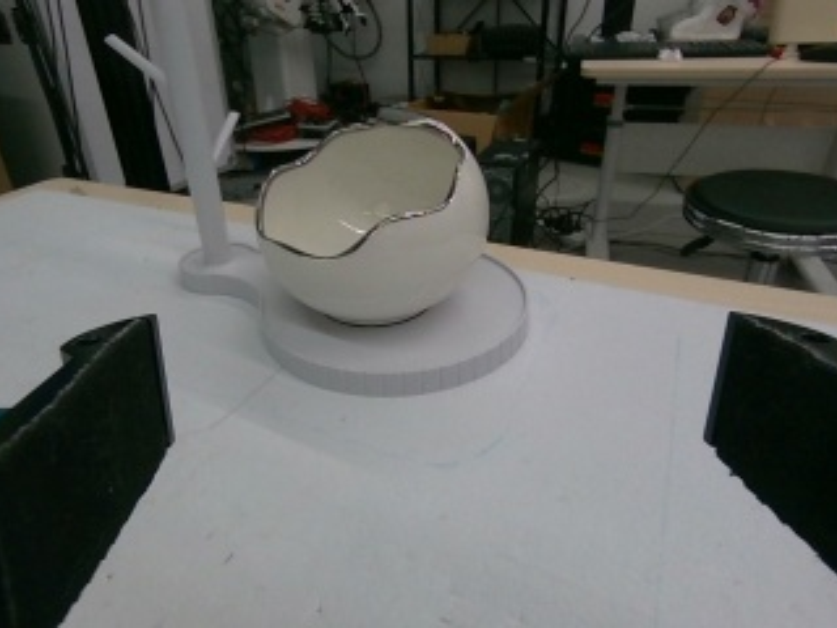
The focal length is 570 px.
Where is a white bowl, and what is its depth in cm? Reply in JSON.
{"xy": [391, 236], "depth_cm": 27.3}
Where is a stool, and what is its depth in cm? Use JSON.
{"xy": [801, 215], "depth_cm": 94.9}
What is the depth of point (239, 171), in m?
2.68
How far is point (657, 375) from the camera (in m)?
0.30
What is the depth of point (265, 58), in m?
2.99
